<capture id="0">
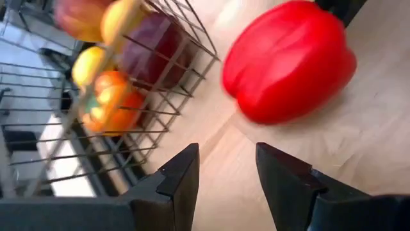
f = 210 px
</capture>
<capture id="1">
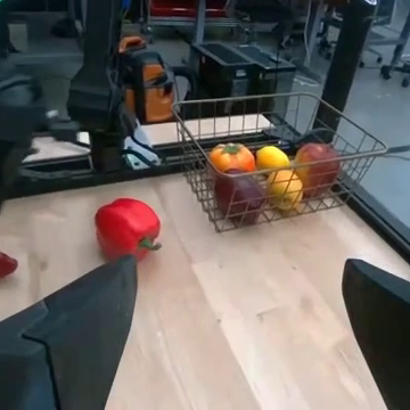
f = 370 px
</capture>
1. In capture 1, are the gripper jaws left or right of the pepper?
right
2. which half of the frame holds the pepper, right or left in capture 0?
right
